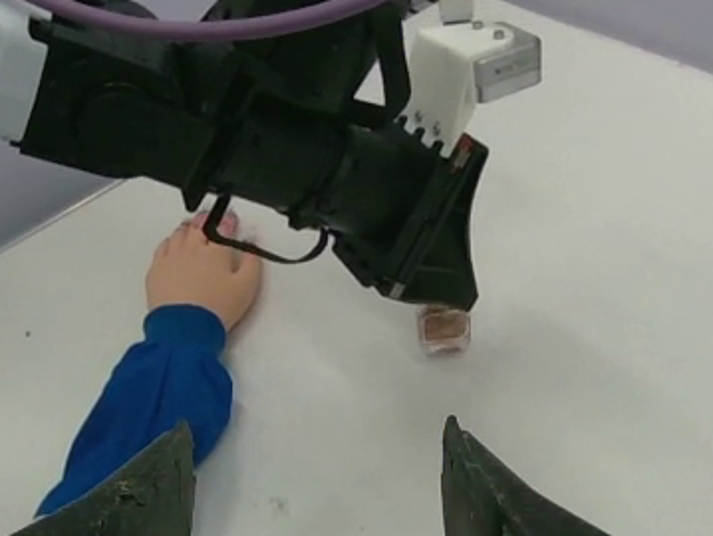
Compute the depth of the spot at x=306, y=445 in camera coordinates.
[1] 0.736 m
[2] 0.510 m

2

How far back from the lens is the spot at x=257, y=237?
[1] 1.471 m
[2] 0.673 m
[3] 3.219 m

2

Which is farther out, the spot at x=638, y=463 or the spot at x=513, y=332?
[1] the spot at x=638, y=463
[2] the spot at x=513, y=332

2

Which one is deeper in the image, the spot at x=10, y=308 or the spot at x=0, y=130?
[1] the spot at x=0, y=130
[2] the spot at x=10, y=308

2

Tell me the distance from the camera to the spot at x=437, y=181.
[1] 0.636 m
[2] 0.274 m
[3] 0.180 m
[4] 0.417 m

4

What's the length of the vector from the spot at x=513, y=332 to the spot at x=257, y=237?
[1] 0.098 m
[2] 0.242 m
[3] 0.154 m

2

